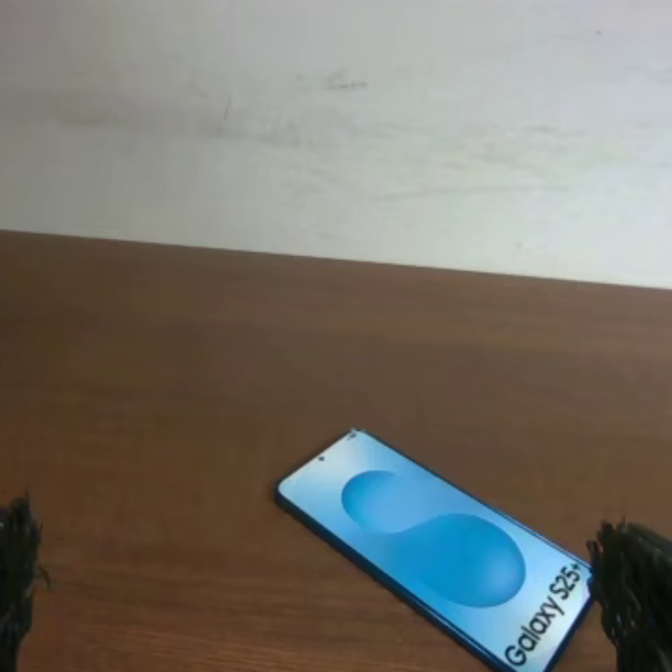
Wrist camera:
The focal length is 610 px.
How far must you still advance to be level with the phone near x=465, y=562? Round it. Around 15 centimeters forward.
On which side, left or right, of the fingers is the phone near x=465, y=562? For the phone near x=465, y=562, it's right.
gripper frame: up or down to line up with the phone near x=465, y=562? It's down in the gripper's frame.
